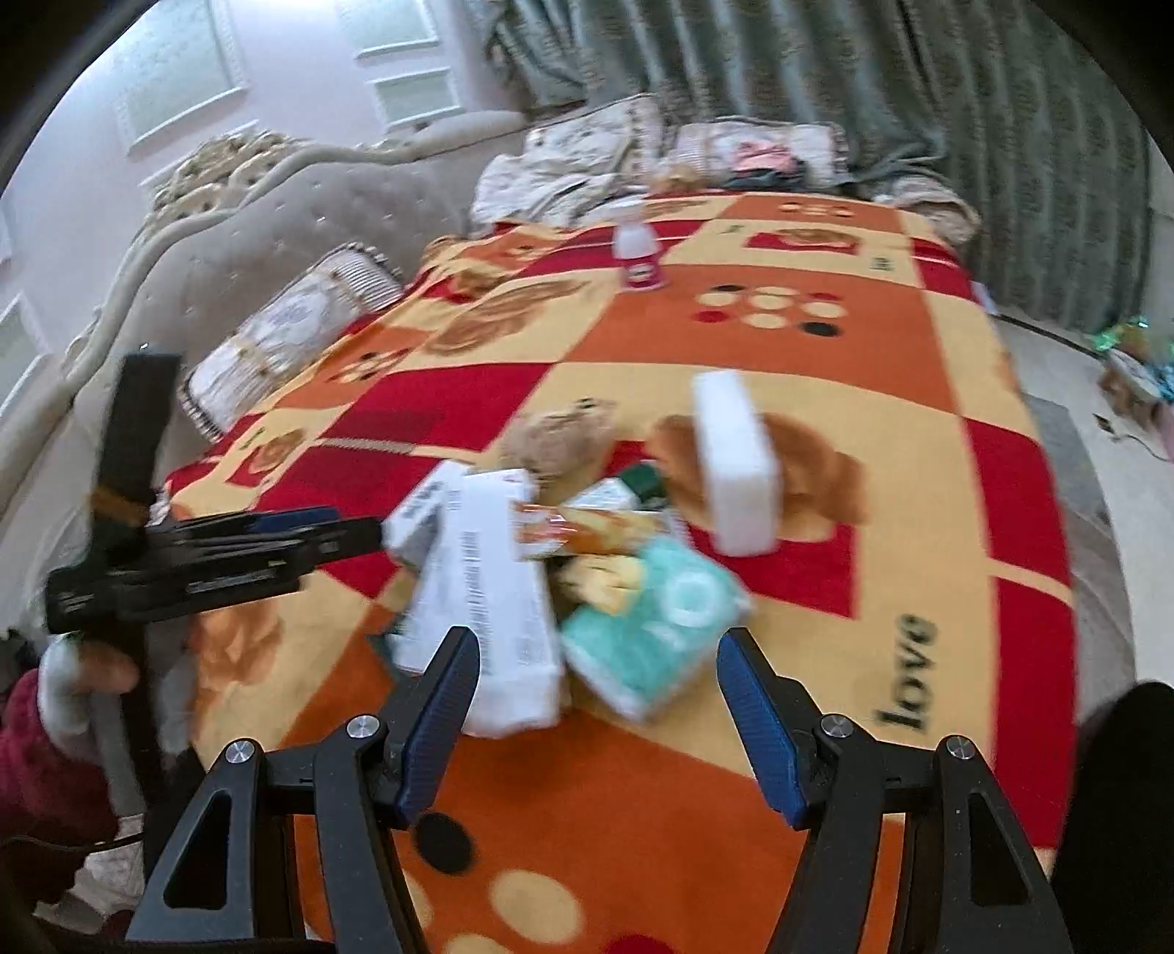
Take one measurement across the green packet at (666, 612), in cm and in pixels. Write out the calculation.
Actual size ≈ 7.2 cm
Endpoints: (588, 686), (718, 565)
Size in pixels = √((718 − 588)² + (686 − 565)²) = 178 px
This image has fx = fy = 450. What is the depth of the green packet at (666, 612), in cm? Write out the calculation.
Depth = focal length × actual size / size in pixels = 450 × 7.2 / 178 = 18.2 cm
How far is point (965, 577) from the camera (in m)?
0.169
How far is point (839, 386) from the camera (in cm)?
27.9
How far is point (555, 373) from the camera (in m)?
0.377
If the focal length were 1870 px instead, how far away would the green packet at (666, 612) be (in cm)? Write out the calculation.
Depth = focal length × actual size / size in pixels = 1870 × 7.2 / 178 = 75.6 cm
